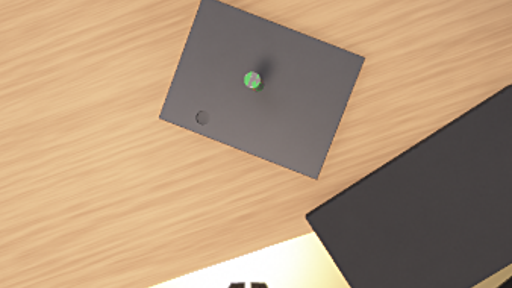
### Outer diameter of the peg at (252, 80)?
11 millimetres

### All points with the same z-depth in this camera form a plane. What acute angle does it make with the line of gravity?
86°

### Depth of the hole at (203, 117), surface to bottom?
5 millimetres

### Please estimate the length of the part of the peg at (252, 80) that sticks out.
46 millimetres

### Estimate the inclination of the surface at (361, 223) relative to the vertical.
90°

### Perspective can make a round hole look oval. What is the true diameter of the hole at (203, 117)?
11 millimetres

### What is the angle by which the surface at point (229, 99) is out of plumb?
90°

